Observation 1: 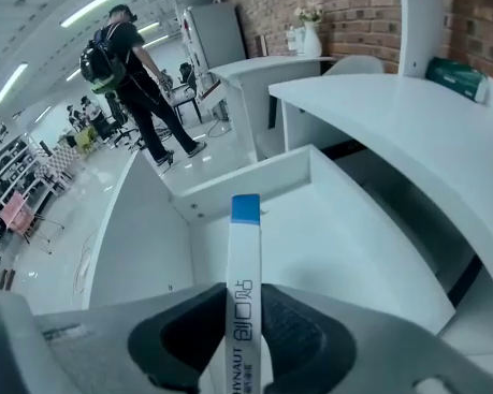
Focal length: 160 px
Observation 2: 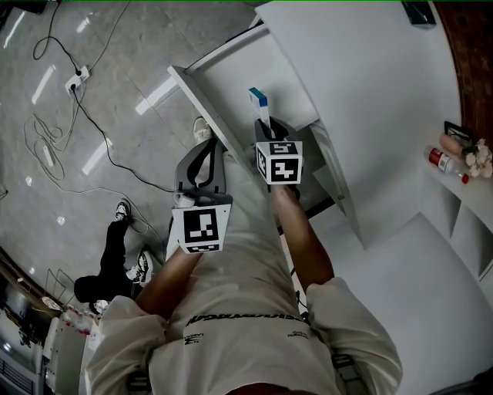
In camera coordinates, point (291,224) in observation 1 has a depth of 291 millimeters.
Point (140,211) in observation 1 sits 189 millimeters from the camera.
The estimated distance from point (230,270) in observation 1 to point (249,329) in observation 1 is 32 millimeters.
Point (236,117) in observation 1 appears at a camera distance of 1604 millimeters.
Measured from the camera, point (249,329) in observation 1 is 67 millimeters away.
